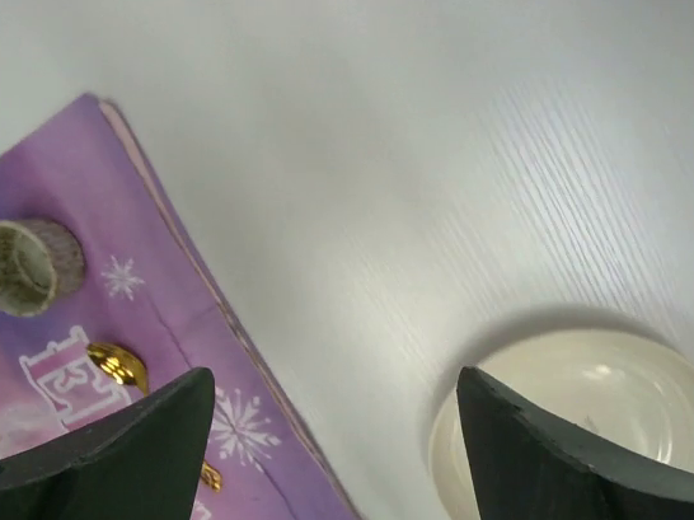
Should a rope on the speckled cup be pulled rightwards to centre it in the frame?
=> Yes.
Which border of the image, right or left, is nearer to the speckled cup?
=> Left.
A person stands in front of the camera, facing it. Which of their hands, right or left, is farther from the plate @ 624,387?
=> Right.
